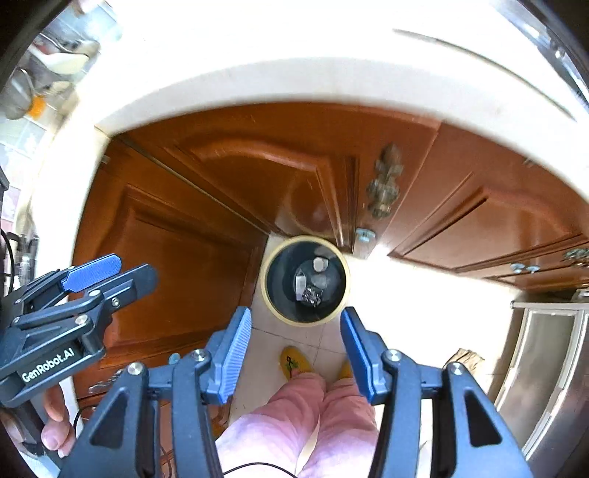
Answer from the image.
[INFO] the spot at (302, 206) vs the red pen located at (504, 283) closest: Not in the image.
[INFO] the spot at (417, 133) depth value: 11.8 cm.
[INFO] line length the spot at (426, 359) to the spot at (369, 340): 84.0 cm.
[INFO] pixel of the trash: (311, 288)
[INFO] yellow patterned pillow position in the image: Not visible.
